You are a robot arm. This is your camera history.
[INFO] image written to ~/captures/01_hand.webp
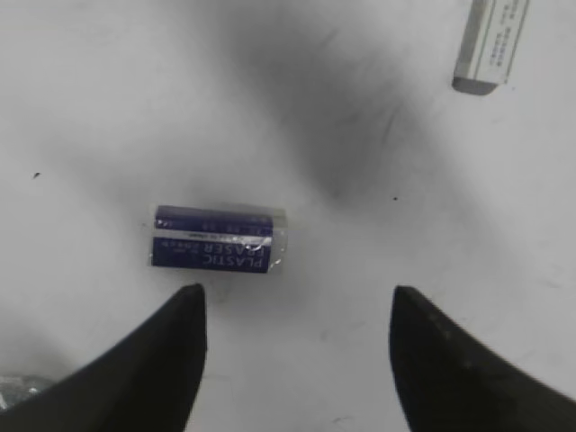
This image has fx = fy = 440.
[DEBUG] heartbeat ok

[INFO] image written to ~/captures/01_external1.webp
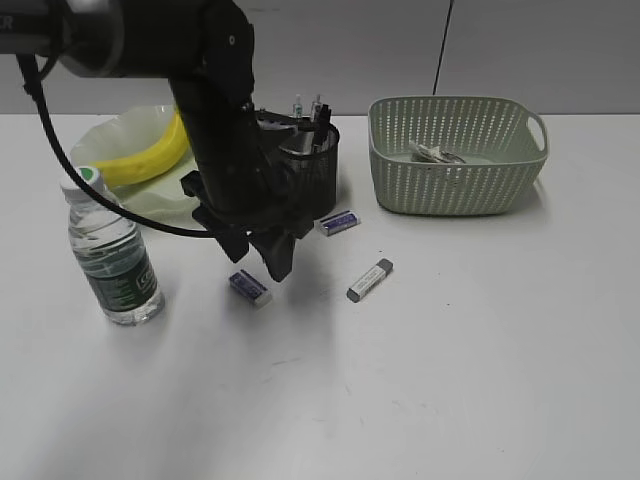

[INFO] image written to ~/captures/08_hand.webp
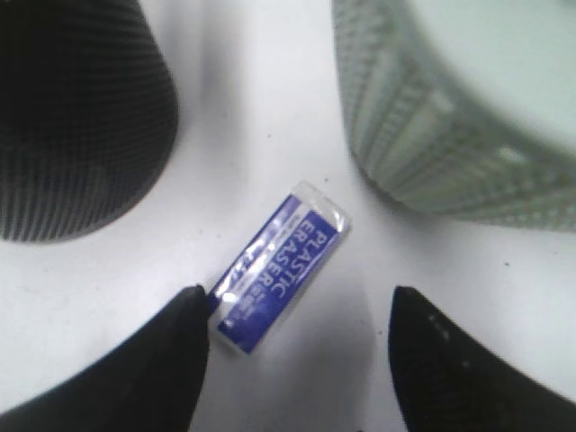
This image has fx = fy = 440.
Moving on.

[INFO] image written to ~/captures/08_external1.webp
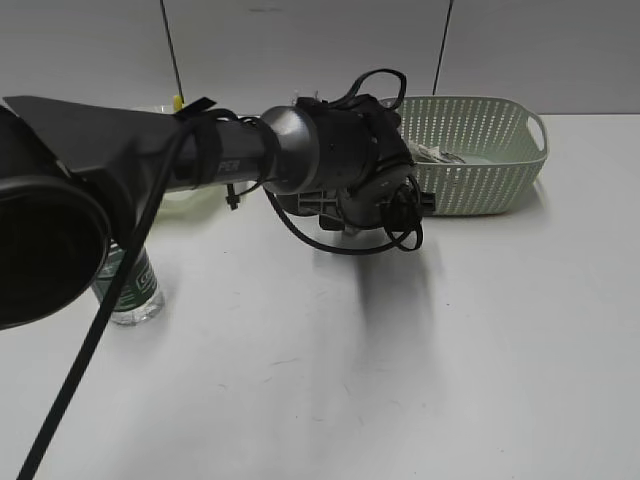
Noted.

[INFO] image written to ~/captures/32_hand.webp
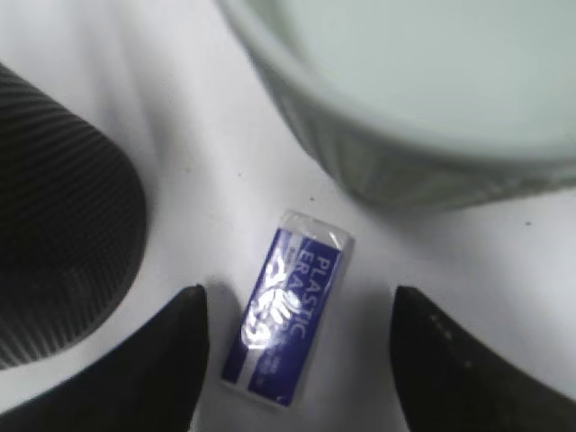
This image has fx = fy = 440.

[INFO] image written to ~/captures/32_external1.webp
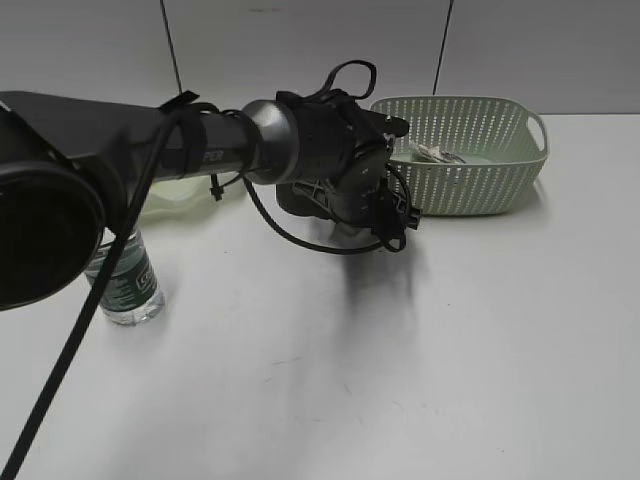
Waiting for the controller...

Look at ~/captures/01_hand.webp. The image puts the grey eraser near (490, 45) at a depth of 6.1 inches.
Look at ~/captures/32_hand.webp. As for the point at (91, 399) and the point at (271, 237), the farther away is the point at (271, 237).
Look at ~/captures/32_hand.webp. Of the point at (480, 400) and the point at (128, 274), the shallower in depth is the point at (480, 400).
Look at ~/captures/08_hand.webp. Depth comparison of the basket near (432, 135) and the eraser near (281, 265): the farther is the eraser.
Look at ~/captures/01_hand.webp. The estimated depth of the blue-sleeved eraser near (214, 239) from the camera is 6.4 inches.
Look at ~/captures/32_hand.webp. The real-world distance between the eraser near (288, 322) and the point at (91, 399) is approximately 2.5 inches.
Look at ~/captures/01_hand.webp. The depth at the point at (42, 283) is 6.6 inches.
